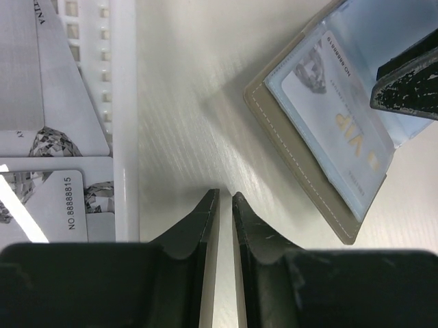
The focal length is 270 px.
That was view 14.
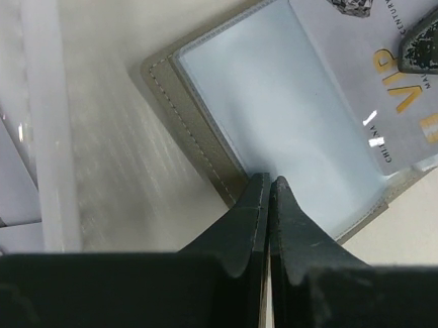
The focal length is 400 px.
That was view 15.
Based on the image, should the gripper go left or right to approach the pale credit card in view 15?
right
